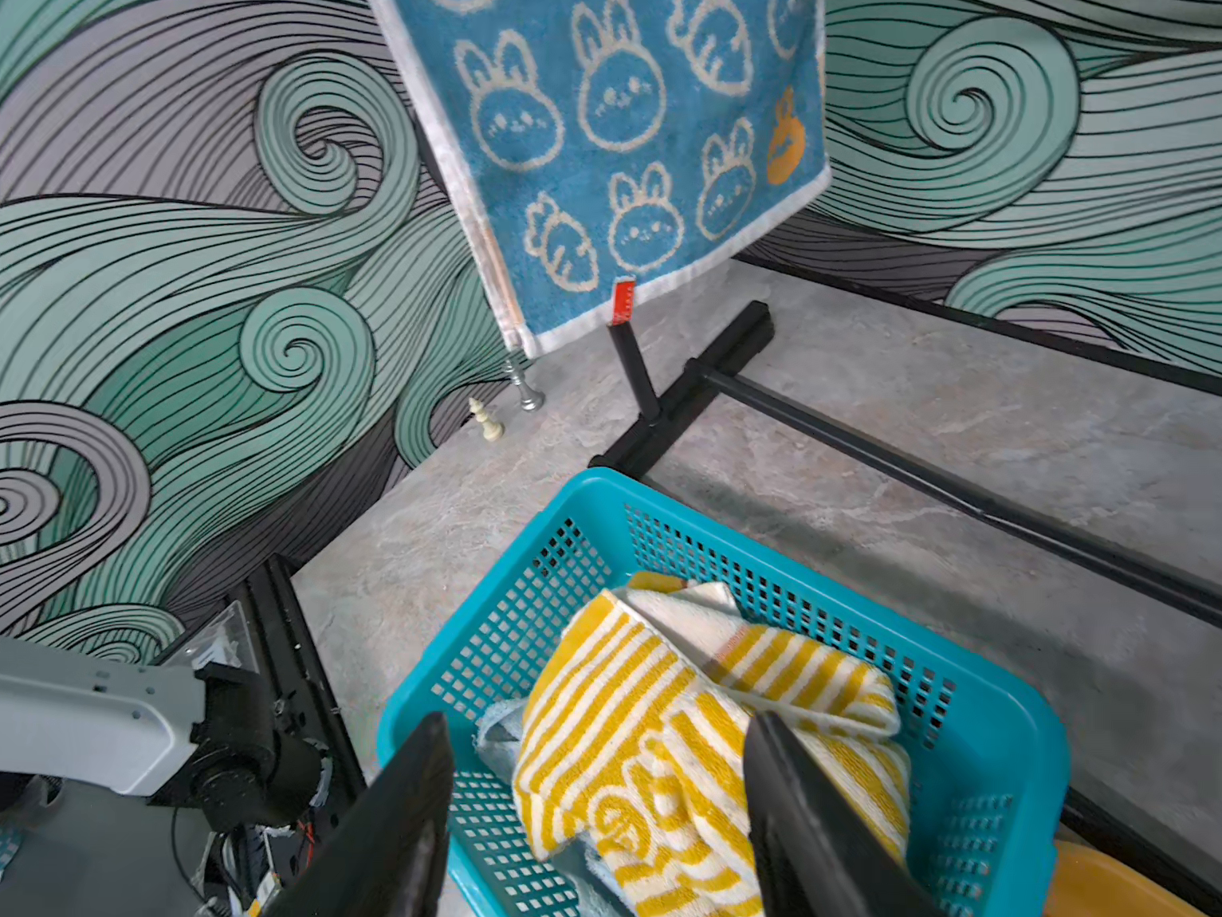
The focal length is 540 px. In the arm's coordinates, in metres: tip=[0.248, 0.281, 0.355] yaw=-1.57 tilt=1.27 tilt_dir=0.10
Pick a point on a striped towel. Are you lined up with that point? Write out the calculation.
Striped towel: at (657, 679)
Going straight down, the gripper lands: below the image
Offset right in the image: about -0.033 m
Offset up in the image: about 0.104 m
Image right, in the arm's axes = (cos(yaw), sin(yaw)) = (cos(-1.57), sin(-1.57)) = (0.001, -1.000)
Image up, in the arm's axes = (-sin(yaw), cos(yaw)) = (1.000, 0.001)
Move = offset right * image right + offset up * image up = -0.033 * (0.001, -1.000) + 0.104 * (1.000, 0.001) = (0.104, 0.033) m
Goal = tip + move = (0.248, 0.281) + (0.104, 0.033) = (0.352, 0.314) m
Distance to move = sqrt(0.104^2 + 0.033^2) = 0.109 m
Lined up (within 0.02 m)? 0.109 >= 0.02, so no
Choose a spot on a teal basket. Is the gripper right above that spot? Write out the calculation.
Teal basket: at (981, 736)
Going straight down, the gripper lands: below the image
Offset right in the image: about 0.137 m
Offset up in the image: about 0.071 m
Image right, in the arm's axes = (cos(yaw), sin(yaw)) = (cos(-1.57), sin(-1.57)) = (0.001, -1.000)
Image up, in the arm's axes = (-sin(yaw), cos(yaw)) = (1.000, 0.001)
Move = offset right * image right + offset up * image up = 0.137 * (0.001, -1.000) + 0.071 * (1.000, 0.001) = (0.071, -0.137) m
Goal = tip + move = (0.248, 0.281) + (0.071, -0.137) = (0.319, 0.144) m
Distance to move = sqrt(0.071^2 + (-0.137)^2) = 0.154 m
Lined up (within 0.02 m)? 0.154 >= 0.02, so no
